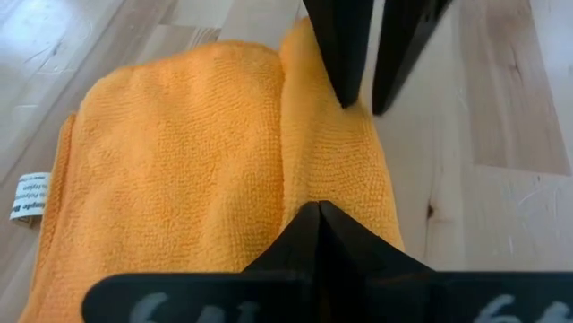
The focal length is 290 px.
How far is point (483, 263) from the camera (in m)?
0.105
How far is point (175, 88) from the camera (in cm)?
14.8
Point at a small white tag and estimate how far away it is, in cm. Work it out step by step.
Position in the image: (29, 205)
Edges: (26, 216), (34, 173)
Span in the image = sqrt((34 - 26)^2 + (216 - 173)^2) = 44 px
Real span: about 2.1 cm
Depth = focal length * real span / span in the image = 290 * 2.1 / 44 = 13.8 cm
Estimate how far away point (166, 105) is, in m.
0.143
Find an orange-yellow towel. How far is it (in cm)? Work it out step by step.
Position in the image: (211, 138)
Edges: (47, 204), (374, 129)
Span in the image = sqrt((374 - 47)^2 + (204 - 129)^2) = 335 px
Real span: about 14.7 cm
Depth = focal length * real span / span in the image = 290 * 14.7 / 335 = 12.7 cm
